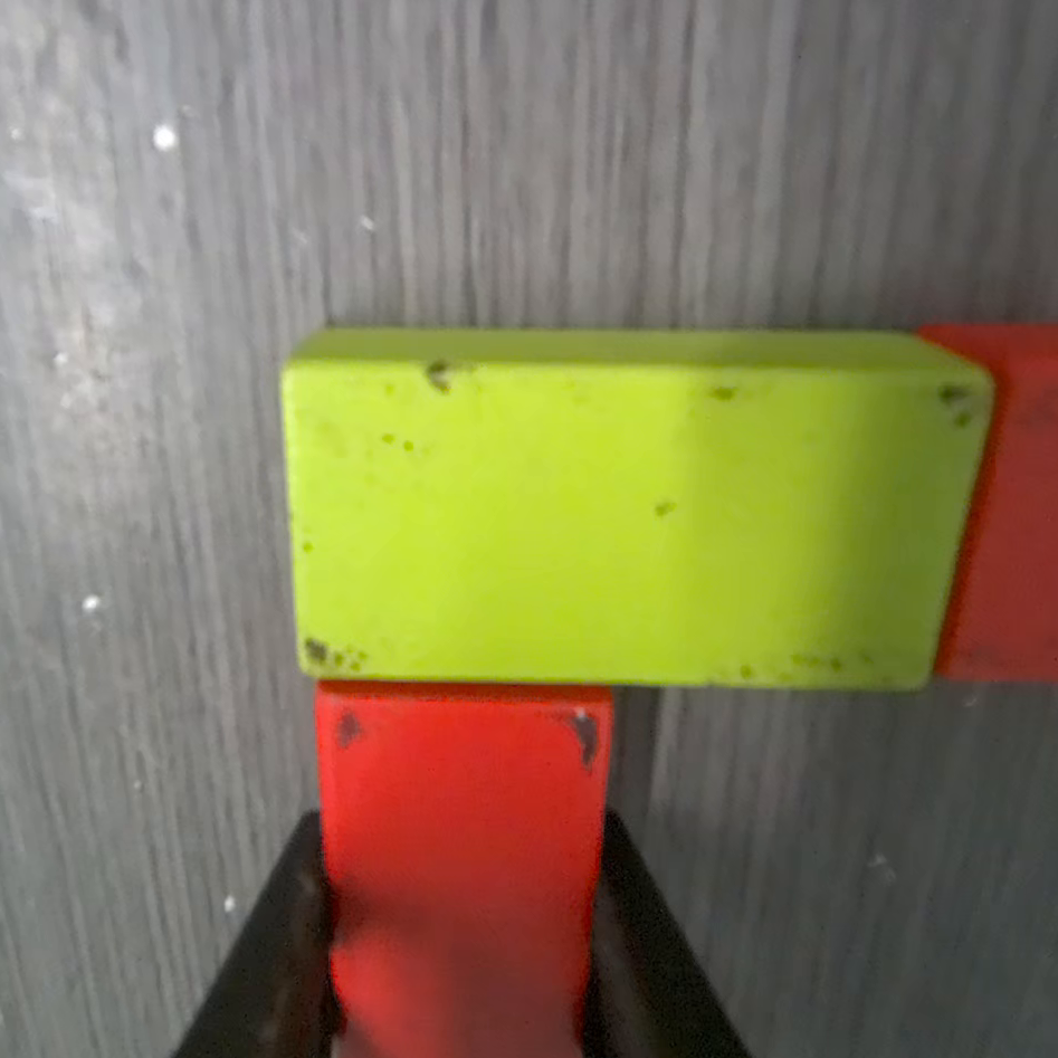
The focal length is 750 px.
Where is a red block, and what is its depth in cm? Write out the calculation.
Position in the image: (464, 822)
Edge pixels: (329, 882), (596, 882)
Size in the image = 596 - 329 = 267 px
True size ~ 2.7 cm
Distance from the camera = focal length * true size / size in the image = 750 * 2.7 / 267 = 7.6 cm
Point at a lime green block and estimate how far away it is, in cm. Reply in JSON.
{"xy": [631, 510], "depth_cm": 6.3}
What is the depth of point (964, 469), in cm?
6.1
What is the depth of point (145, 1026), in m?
0.110
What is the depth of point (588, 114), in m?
0.072
